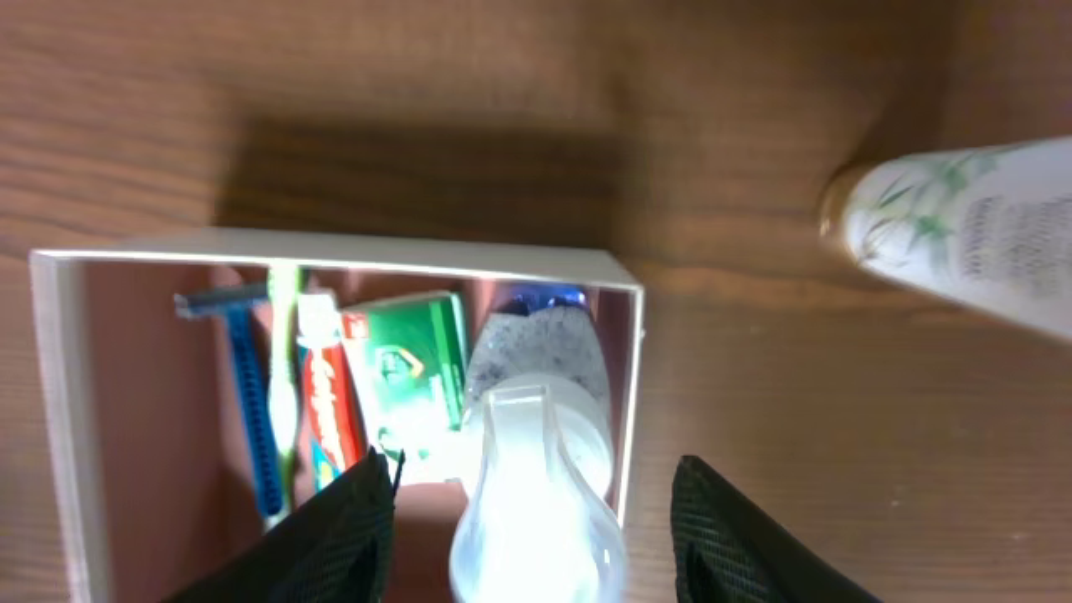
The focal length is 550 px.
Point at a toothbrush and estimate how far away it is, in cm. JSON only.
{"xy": [280, 399], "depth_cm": 26.0}
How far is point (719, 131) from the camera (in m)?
0.248
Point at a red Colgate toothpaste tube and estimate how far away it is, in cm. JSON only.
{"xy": [329, 401], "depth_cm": 25.2}
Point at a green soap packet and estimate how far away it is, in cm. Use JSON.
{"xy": [404, 332], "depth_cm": 23.7}
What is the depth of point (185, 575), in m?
0.251
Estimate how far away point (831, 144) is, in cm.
24.8
